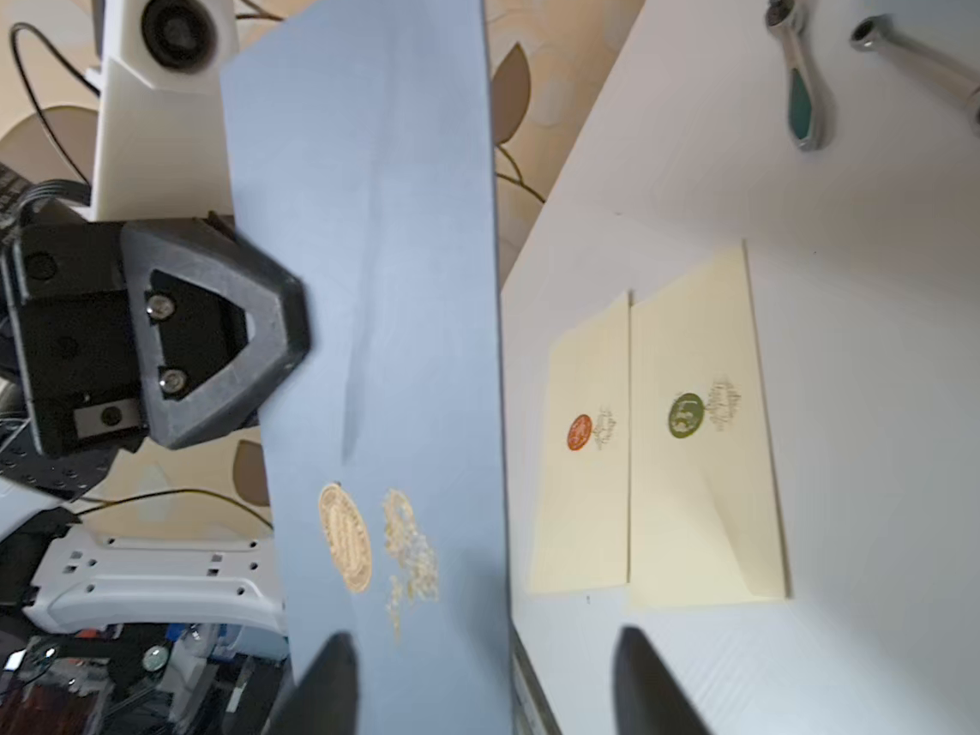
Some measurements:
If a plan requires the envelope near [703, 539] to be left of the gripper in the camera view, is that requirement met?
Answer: no
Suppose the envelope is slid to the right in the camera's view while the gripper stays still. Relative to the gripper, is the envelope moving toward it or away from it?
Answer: away from it
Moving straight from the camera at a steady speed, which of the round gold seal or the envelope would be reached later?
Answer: the envelope
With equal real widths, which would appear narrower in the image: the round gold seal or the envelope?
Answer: the envelope
